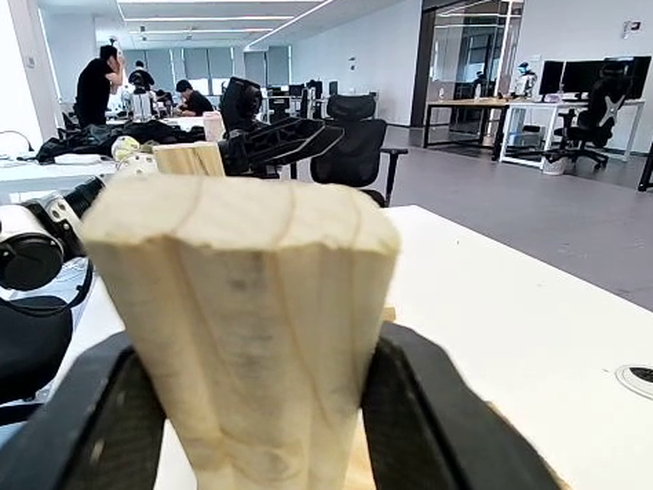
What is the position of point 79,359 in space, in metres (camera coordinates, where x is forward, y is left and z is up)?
(0.067, 0.043, -0.020)

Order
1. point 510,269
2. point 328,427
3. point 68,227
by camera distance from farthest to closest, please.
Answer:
point 510,269
point 68,227
point 328,427

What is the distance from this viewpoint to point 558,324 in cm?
49.1

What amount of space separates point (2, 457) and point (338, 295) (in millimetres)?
54

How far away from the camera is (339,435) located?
0.285ft

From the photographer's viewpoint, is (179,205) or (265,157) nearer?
(179,205)

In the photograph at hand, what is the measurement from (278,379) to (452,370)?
3.0 centimetres

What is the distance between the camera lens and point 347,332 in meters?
0.072

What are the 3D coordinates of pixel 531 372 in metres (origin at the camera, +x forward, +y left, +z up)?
(0.412, -0.191, -0.121)

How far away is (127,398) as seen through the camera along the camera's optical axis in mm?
64

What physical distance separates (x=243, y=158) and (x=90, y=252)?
0.367 metres

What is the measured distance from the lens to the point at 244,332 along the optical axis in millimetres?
67

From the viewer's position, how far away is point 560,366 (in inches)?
16.54

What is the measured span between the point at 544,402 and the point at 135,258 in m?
0.404

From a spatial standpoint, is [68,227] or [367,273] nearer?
[367,273]

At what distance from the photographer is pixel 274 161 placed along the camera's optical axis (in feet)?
1.355

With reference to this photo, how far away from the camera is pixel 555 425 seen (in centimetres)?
34.8

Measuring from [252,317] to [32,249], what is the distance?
1.336 feet

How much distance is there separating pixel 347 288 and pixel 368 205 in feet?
0.047

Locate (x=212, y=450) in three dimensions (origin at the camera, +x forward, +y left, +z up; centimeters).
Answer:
(8.3, 2.4, -4.4)

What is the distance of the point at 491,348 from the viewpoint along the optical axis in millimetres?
450

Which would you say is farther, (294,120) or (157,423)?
(294,120)

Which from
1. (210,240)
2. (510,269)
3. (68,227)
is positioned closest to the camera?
(210,240)
